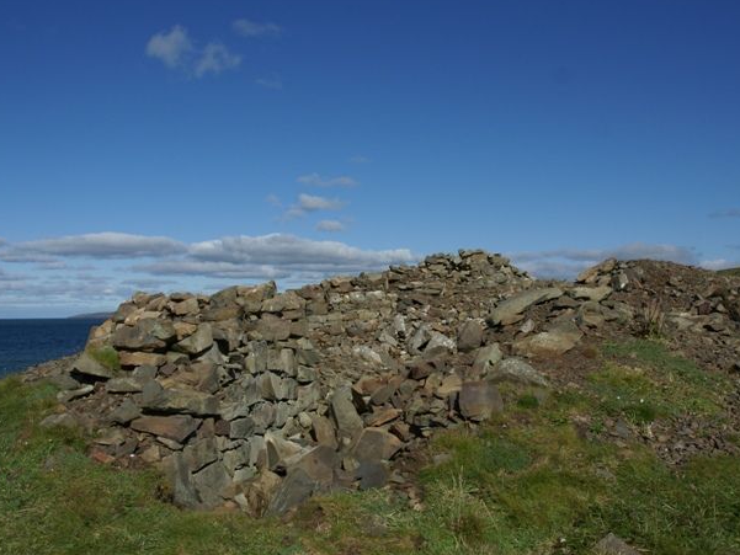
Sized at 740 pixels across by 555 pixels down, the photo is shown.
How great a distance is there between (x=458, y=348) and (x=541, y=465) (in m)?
6.34

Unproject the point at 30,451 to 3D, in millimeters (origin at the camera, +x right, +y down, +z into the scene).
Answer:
(-5667, 2914, 10180)

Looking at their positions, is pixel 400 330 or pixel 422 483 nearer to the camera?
pixel 422 483

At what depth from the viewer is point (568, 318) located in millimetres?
14938

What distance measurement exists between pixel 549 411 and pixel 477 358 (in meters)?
2.87

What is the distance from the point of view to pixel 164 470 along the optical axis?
10189 millimetres

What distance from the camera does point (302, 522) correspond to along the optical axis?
8083 mm

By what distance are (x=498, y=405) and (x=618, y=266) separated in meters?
11.2

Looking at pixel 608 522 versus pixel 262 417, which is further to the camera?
pixel 262 417

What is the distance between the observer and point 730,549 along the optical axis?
644 cm

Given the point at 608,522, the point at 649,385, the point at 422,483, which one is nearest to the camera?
the point at 608,522

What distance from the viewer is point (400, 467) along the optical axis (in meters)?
9.64

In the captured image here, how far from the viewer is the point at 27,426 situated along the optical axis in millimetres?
10866

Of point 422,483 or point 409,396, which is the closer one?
point 422,483

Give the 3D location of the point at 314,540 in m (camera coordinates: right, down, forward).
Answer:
(-0.69, 3.31, 7.42)

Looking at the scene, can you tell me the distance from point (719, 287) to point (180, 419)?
1616cm

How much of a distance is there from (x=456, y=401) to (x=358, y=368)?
14.4 ft

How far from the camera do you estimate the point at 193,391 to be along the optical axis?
1182cm

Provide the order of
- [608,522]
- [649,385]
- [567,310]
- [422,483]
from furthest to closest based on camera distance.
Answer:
[567,310] > [649,385] > [422,483] > [608,522]

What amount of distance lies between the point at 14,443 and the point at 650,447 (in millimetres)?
10616

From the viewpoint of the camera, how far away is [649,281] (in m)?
18.5

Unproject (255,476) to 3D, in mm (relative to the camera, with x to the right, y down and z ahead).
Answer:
(-2183, 3828, 11421)

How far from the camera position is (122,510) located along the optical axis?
8.91 m
